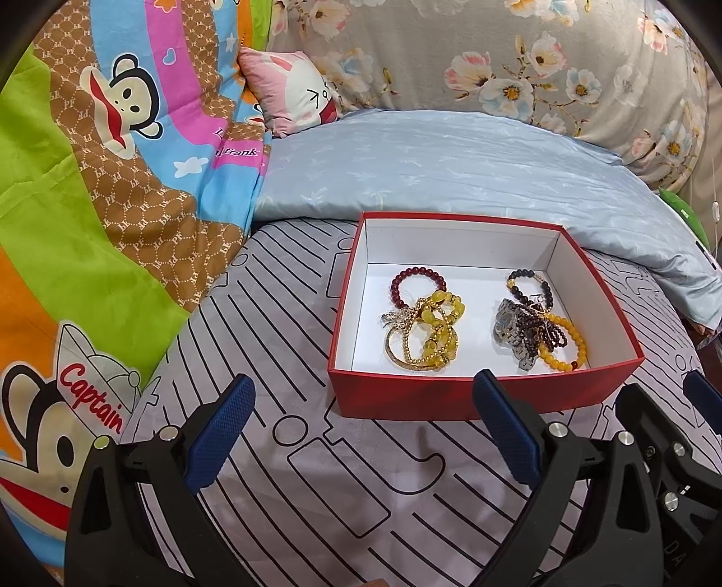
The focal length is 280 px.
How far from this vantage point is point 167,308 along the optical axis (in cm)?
28.0

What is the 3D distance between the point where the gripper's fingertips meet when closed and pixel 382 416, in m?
0.07

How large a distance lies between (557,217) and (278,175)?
457mm

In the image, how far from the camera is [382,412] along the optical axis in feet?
0.56

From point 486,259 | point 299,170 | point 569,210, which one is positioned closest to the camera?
point 486,259

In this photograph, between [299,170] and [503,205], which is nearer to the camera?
[503,205]

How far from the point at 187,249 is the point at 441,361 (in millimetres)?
355

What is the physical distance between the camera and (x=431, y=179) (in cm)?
40.4

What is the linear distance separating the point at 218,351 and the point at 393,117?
0.90m

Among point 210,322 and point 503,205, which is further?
point 503,205

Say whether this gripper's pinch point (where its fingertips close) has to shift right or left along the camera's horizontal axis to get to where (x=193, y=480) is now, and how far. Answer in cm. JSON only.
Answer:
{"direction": "left", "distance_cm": 4.7}

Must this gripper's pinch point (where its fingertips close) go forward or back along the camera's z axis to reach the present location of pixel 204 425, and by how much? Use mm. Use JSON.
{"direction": "back", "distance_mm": 59}

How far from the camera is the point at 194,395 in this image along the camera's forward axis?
0.636 ft

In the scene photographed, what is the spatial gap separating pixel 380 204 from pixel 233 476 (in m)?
0.34

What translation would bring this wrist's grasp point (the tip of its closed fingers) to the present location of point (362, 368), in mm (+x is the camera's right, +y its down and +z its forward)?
(1, 24, 83)

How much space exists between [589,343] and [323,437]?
0.808 feet

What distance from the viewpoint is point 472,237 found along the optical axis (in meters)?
0.27

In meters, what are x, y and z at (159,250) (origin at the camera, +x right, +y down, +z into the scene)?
(-0.271, -0.057, 0.297)

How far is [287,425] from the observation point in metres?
0.18

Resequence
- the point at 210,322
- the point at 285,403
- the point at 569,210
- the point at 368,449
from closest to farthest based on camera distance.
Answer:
the point at 368,449, the point at 285,403, the point at 210,322, the point at 569,210

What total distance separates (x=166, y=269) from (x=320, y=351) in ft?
0.82

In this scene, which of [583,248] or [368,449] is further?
[583,248]

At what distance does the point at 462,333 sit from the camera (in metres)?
0.23

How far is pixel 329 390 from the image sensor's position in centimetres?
20.2

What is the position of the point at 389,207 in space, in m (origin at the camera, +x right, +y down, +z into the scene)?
(0.037, -0.112, 0.349)

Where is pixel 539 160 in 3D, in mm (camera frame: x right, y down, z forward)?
(447, -336, 535)

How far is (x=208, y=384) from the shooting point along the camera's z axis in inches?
7.98
